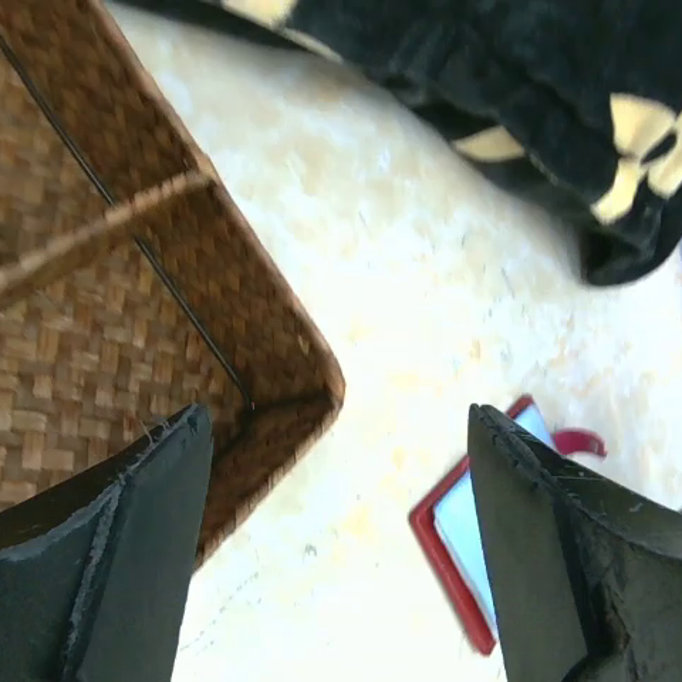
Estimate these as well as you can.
the woven basket at (24, 192) separation from fingertips ... 19.6 cm
sideways offset of the red card holder at (577, 441) from fingertips ... 19.0 cm right
end effector to the red card holder at (577, 441) axial ... 17.2 cm
